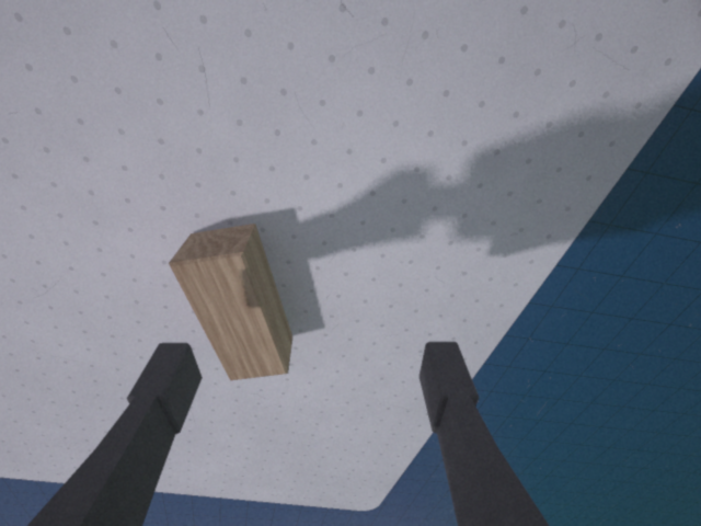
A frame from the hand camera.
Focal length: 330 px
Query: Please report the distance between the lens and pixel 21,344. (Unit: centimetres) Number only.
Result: 17.1
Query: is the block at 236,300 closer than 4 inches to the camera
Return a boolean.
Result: False
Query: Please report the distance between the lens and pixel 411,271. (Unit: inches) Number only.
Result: 6.2
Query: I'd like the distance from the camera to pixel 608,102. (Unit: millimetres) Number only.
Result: 122
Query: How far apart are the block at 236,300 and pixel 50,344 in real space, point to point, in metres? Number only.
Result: 0.127
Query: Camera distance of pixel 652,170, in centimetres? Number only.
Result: 13.9
